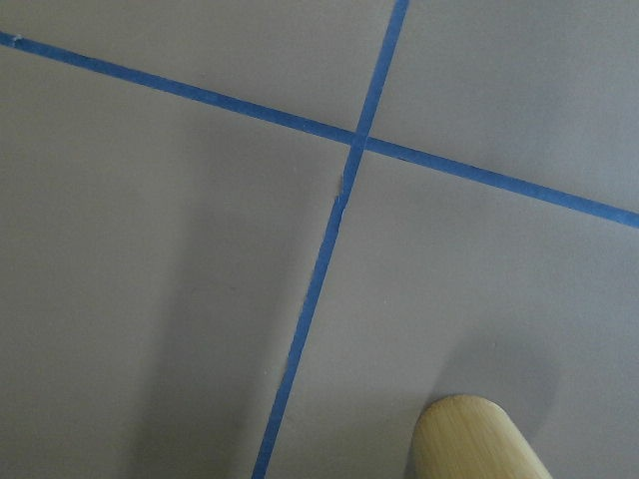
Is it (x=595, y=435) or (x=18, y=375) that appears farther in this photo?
(x=18, y=375)

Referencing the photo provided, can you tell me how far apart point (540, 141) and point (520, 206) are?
0.164 ft

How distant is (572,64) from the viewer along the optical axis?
339 millimetres

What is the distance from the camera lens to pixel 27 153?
37.1 cm

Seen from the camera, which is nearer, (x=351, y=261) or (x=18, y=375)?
(x=351, y=261)

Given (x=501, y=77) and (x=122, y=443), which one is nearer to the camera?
(x=501, y=77)

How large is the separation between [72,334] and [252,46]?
27.3 centimetres

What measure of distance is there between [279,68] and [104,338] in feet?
0.84

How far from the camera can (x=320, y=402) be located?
36.7 cm

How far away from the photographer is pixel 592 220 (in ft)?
1.13

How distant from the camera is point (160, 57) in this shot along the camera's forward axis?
35.9 cm

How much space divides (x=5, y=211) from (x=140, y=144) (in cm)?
12.6

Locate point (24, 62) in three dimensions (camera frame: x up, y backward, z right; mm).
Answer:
(140, -367, -237)

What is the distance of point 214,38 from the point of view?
35.5 cm

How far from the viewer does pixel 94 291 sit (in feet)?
1.23

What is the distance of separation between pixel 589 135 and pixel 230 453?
1.221 feet

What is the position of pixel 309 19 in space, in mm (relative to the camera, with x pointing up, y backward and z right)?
(166, -350, -9)

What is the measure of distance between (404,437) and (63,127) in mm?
367

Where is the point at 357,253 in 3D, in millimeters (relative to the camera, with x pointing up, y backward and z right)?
(-12, -358, 29)

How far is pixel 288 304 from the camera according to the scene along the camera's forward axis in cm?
36.4

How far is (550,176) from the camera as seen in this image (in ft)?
1.13
